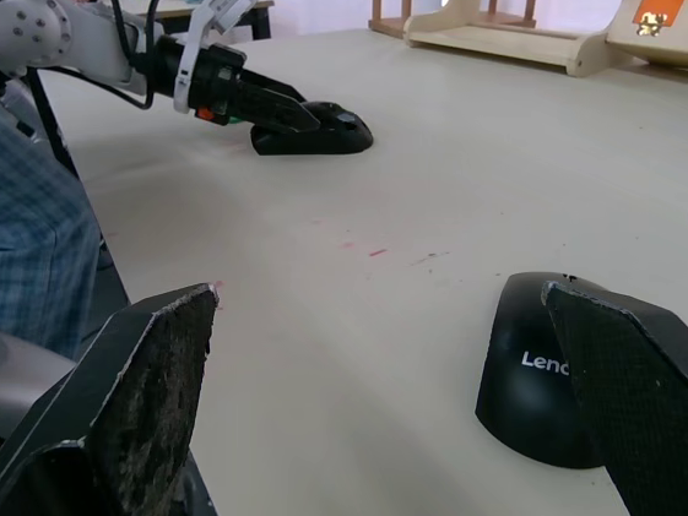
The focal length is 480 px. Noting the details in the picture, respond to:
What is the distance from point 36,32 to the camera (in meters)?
0.34

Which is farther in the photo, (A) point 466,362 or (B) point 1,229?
(B) point 1,229

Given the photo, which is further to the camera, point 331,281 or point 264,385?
point 331,281

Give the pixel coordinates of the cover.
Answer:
(550,369)

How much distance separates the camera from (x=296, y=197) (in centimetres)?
35.7

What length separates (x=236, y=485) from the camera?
0.17m

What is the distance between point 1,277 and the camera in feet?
2.48

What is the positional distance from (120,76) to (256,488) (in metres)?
0.35

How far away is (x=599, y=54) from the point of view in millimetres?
664

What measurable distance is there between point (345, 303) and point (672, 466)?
0.19m

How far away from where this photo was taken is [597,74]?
2.161ft

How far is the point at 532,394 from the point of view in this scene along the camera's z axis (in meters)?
0.18

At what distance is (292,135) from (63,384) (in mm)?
372

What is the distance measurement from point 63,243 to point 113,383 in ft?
2.76

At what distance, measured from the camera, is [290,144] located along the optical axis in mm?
418

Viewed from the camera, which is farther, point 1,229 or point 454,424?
point 1,229

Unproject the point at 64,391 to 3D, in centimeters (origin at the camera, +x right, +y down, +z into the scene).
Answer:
(-3.6, 1.7, 6.0)

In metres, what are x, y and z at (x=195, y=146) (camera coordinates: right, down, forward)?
(-0.139, -0.105, 0.451)
